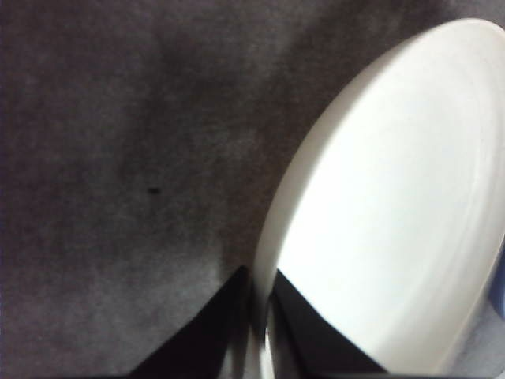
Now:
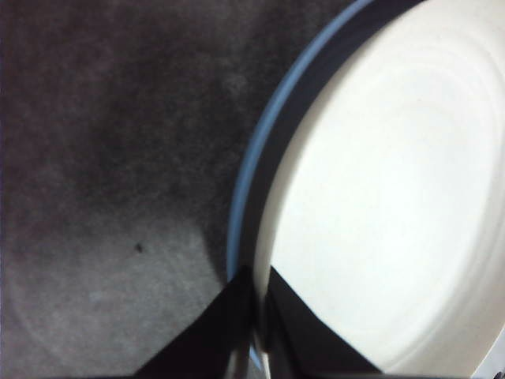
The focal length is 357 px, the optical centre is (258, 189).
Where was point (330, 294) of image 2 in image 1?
out of view
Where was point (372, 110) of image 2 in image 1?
out of view
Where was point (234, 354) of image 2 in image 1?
on the gripper
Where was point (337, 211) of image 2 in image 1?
out of view
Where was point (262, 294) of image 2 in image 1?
on the gripper
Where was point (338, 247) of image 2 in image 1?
out of view
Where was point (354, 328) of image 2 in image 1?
out of view
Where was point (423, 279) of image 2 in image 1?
out of view
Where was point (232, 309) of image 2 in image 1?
on the gripper
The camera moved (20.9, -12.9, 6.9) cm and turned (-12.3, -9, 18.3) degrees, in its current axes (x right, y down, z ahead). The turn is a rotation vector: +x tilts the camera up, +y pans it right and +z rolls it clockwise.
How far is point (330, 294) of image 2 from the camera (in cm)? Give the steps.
In image 1: out of view, so can't triangulate
Depth ~ 16.5 cm
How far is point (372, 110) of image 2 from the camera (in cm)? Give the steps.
In image 1: out of view, so can't triangulate
Depth ~ 15.1 cm
